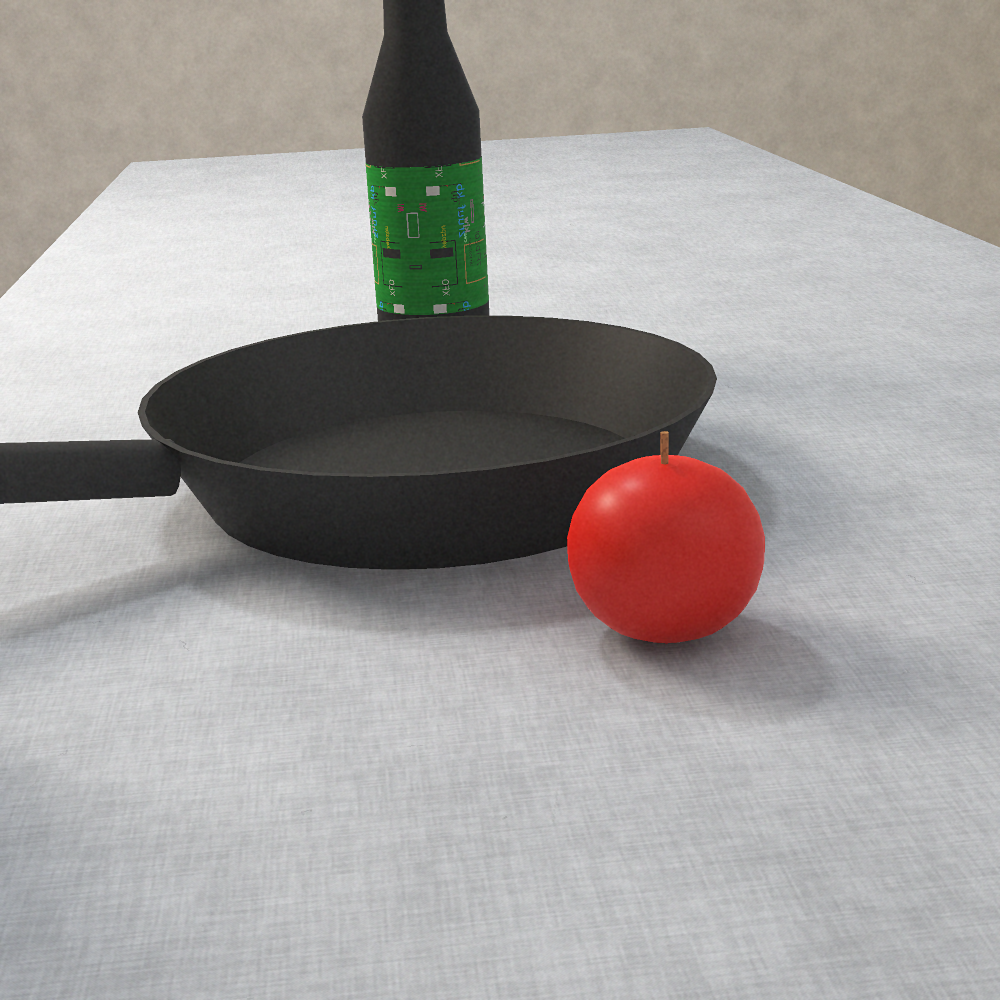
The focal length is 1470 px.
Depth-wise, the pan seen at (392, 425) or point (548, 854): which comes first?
point (548, 854)
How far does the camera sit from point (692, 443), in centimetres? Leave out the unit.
66.9
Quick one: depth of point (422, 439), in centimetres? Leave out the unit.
68.0
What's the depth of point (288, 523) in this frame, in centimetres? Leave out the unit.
54.1
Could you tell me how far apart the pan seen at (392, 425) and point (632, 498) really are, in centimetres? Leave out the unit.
26.9
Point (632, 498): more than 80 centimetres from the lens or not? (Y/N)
N
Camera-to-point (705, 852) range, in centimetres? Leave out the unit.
36.6
